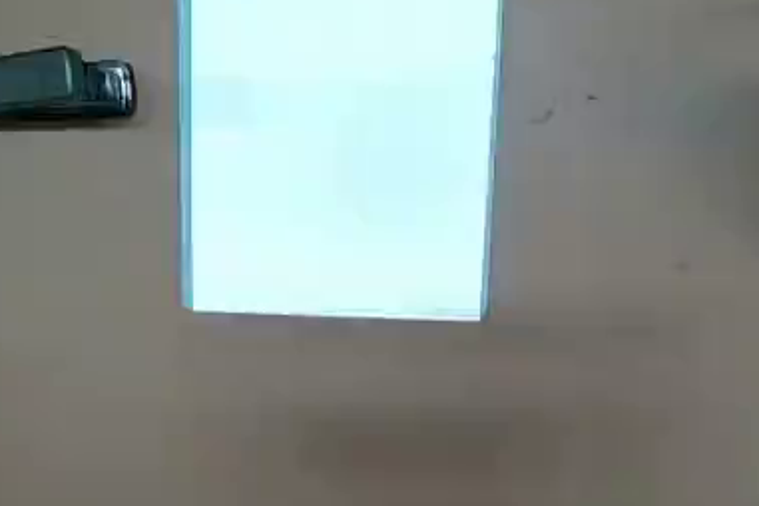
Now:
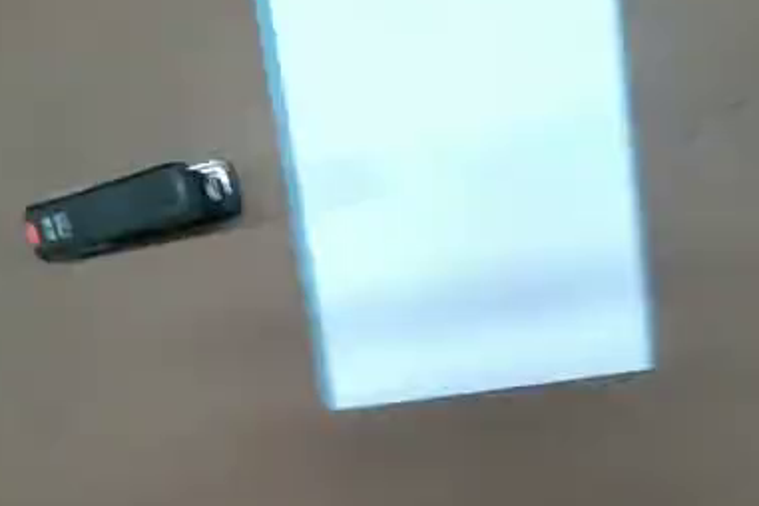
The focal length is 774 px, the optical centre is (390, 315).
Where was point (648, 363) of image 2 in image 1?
[482, 310]
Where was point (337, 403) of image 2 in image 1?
[194, 305]
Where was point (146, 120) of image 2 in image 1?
[58, 10]
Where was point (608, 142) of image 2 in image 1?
[473, 110]
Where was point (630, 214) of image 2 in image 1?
[483, 178]
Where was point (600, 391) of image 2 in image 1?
[433, 334]
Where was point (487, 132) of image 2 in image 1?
[367, 80]
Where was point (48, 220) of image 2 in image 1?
out of view
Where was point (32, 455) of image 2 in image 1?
out of view
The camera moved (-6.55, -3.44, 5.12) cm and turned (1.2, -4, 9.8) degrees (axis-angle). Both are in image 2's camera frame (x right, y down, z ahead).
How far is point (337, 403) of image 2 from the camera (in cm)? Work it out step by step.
In image 1: (194, 305)
Lens distortion: small
Without the rotation = (194, 305) rotated by (-1.2, 4, -9.8) degrees = (253, 350)
Shift in x = 253 − 337 = -84 px
Pixels from centre = 253 − 390 = -137 px
Depth = (focal length × move right − pixels from centre × move ahead) / shift = (774 × (-6.55) − (-137) × 5.12) / (-84) = (-5069.7 − (-701.44)) / (-84) = -4368.26 / (-84) = 52.0 cm
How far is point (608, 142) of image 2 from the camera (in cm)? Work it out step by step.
In image 1: (473, 110)
Lens distortion: small
Without the rotation = (473, 110) rotated by (-1.2, 4, -9.8) degrees = (492, 110)
Shift in x = 492 − 608 = -116 px
Pixels from centre = 492 − 390 = 102 px
Depth = (focal length × move right − pixels from centre × move ahead) / shift = (774 × (-6.55) − 102 × 5.12) / (-116) = (-5069.7 − 522.24) / (-116) = -5591.94 / (-116) = 48.2 cm
